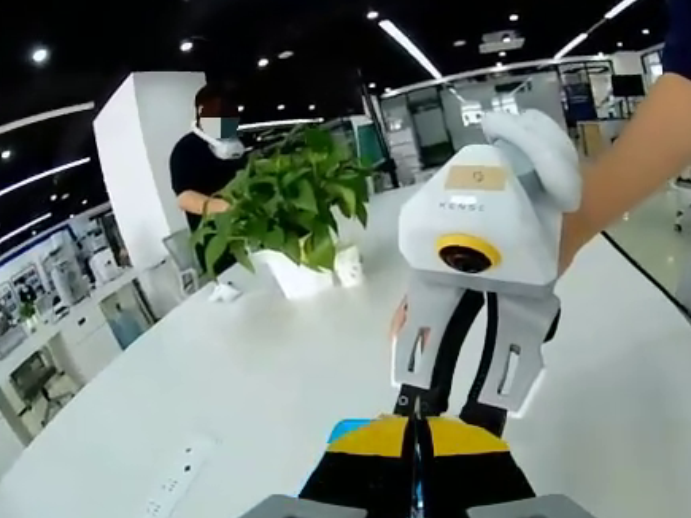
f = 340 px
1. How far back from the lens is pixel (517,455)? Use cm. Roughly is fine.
22 centimeters.
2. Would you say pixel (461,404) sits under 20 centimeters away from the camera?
No.
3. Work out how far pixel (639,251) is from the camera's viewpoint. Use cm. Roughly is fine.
171 centimeters.
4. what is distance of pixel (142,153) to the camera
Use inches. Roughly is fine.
99 inches.
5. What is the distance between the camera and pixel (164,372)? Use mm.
581 millimeters.
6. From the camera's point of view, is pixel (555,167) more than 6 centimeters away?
Yes.
